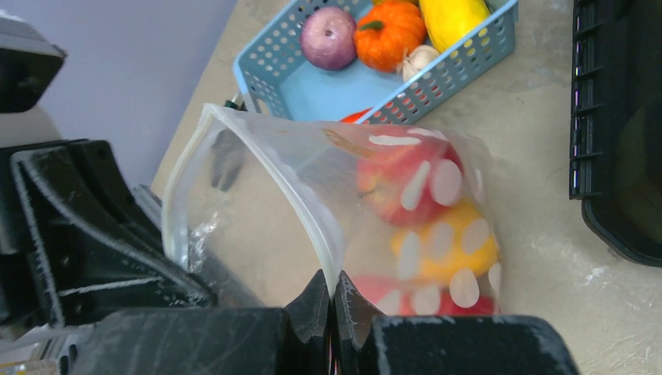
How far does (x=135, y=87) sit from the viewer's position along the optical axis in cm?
59.8

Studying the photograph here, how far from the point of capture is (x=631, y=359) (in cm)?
26.2

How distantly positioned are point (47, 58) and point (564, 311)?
40.3cm

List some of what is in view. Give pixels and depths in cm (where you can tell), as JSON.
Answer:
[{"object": "orange pumpkin", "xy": [388, 33], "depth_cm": 37.7}, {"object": "zipper", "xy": [273, 172]}, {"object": "purple onion", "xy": [328, 37], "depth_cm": 42.0}]

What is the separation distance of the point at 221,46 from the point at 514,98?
1.721ft

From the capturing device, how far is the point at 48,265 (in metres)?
0.17

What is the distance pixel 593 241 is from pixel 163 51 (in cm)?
68.6

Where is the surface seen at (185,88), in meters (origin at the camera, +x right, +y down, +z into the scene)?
(-0.298, -0.202, 0.661)

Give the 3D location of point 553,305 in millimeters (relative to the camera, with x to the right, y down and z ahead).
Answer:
(190, 100, 294)

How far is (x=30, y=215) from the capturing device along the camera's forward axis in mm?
166

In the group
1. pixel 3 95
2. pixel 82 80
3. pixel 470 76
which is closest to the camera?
pixel 3 95

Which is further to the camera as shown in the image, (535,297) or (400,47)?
(400,47)

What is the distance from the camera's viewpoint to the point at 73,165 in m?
0.18

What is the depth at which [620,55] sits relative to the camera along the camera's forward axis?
0.20 metres

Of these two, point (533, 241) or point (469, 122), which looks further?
point (469, 122)

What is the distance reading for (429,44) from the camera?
388 millimetres

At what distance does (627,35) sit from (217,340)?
0.26 meters

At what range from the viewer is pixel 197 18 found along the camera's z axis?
621mm
